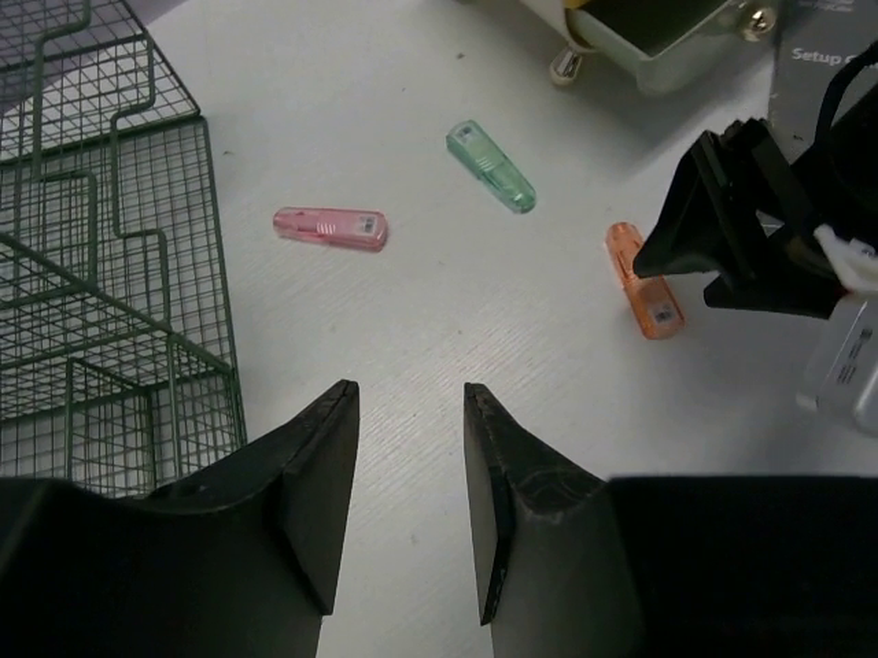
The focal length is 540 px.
**Question:** The orange marker closer than 0.44 metres to the fingertips?
**Answer:** Yes

